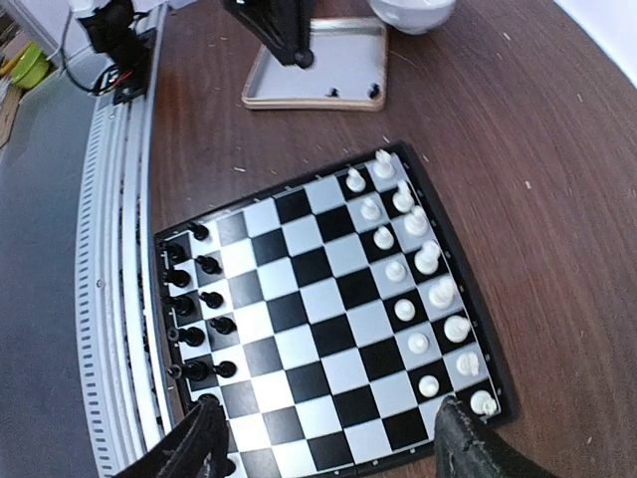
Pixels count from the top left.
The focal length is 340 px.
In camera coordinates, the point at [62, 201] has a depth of 40.4 cm.
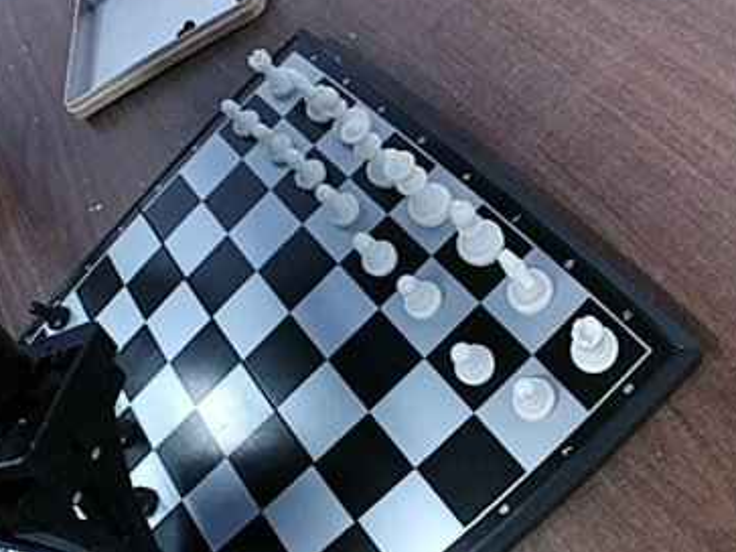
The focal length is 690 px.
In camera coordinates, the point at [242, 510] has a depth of 28.5 cm.
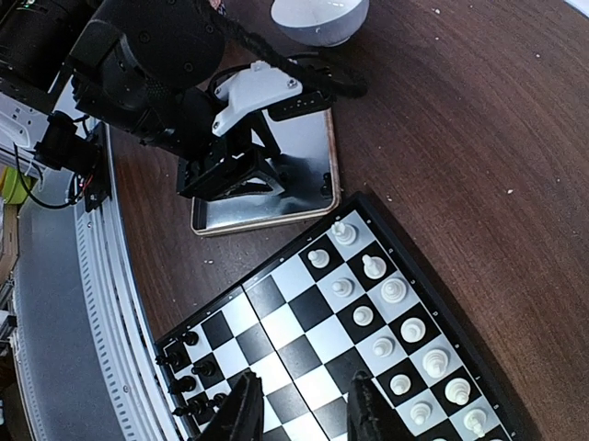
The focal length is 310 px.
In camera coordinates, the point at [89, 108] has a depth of 16.5 cm.
